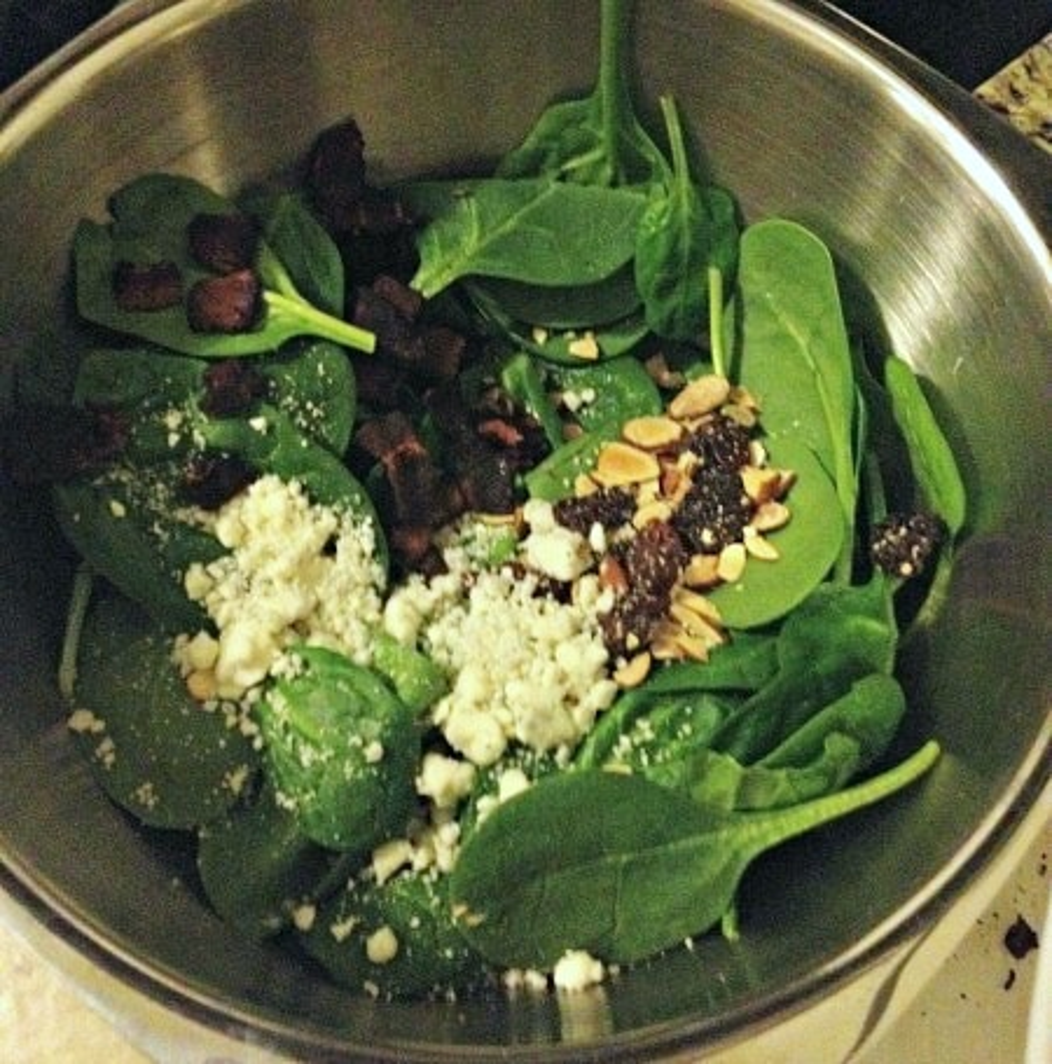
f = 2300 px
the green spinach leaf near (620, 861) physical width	3.8 centimetres
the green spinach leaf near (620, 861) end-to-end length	10.0 centimetres
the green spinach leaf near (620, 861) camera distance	46.2 centimetres
